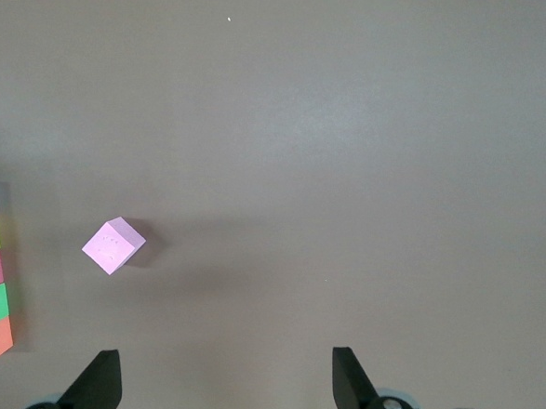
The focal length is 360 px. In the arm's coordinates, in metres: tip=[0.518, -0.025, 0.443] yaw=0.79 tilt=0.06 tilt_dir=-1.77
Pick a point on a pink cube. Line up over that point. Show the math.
Pink cube: at (116, 241)
Where the gripper would land: (254, 219)
Offset right in the picture ≈ -0.212 m
Offset up in the picture ≈ -0.024 m
Picture right, in the arm's axes = (cos(yaw), sin(yaw)) = (cos(0.79), sin(0.79)) = (0.704, 0.710)
Picture up, in the arm's axes = (-sin(yaw), cos(yaw)) = (-0.710, 0.704)
Move = offset right × picture right + offset up × picture up = -0.212 × (0.704, 0.710) + (-0.024) × (-0.710, 0.704) = (-0.132, -0.167) m
Goal = tip + move = (0.518, -0.025) + (-0.132, -0.167) = (0.386, -0.192) m
Length of the move = √((-0.132)² + (-0.167)²) = 0.213 m
Already lined up (within 0.02 m)? 0.213 ≥ 0.02, so no
